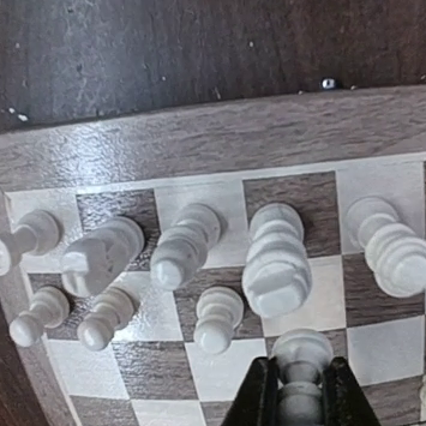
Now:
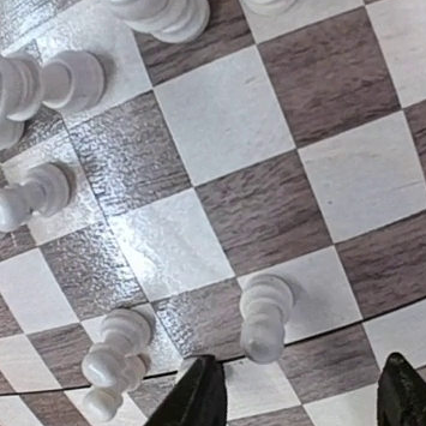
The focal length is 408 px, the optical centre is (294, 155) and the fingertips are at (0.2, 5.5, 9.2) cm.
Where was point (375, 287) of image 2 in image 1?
out of view
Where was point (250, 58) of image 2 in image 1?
out of view
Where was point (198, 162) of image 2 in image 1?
out of view
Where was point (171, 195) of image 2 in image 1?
[407, 317]
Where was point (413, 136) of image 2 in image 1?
out of view
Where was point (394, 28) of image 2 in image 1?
out of view
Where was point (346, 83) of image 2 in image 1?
out of view
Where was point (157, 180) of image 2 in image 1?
[402, 306]
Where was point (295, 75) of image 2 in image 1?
out of view
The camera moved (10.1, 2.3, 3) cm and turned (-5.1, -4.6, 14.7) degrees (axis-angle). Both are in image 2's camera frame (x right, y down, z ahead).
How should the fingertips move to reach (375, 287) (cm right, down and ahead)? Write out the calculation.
In image 1: out of view, so can't triangulate
Depth by eye: about 11.7 cm
Right of the camera: about 2.4 cm
Down from the camera: about 4.0 cm
From the fingertips = (right, down, depth) - fingertips = (2.4, 4.0, 11.7) - (0.2, 5.5, 9.2) = (2.2, -1.5, 2.5) cm
Between the fingers? no
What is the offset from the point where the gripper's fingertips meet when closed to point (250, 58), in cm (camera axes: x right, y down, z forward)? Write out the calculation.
In image 1: out of view, so can't triangulate
Depth by eye: about 10.4 cm
Right of the camera = (x - centre x) * depth / focal length = (250 - 294) * 10.4 / 408 = -1.1 cm
Down from the camera = (y - centre y) * depth / focal length = (58 - 155) * 10.4 / 408 = -2.5 cm
From the fingertips = (right, down, depth) - fingertips = (-1.1, -2.5, 10.4) - (0.2, 5.5, 9.2) = (-1.3, -8.0, 1.2) cm
Between the fingers? no
